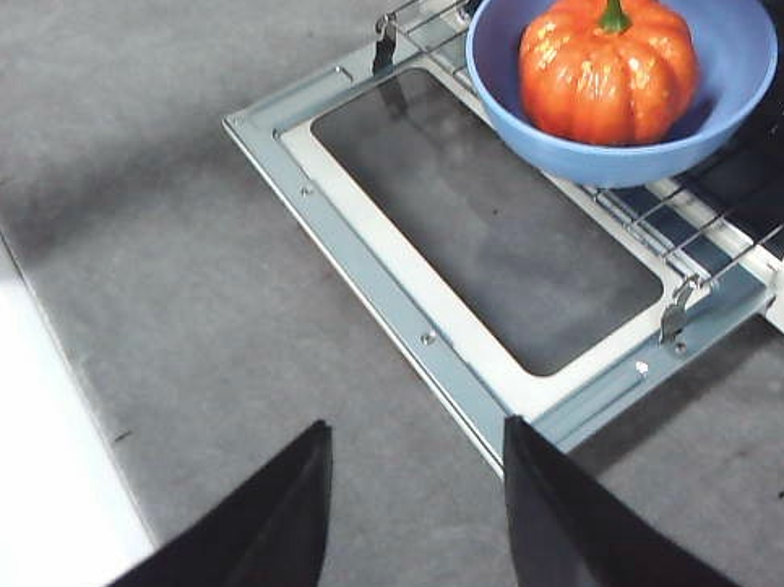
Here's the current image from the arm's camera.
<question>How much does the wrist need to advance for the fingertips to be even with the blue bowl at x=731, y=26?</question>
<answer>Approximately 261 mm.</answer>
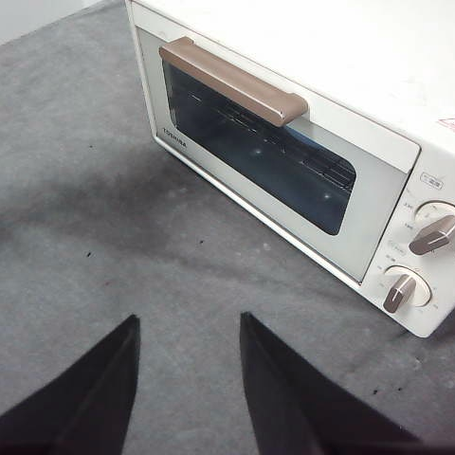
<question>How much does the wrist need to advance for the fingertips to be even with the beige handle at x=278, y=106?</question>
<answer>Approximately 198 mm.</answer>
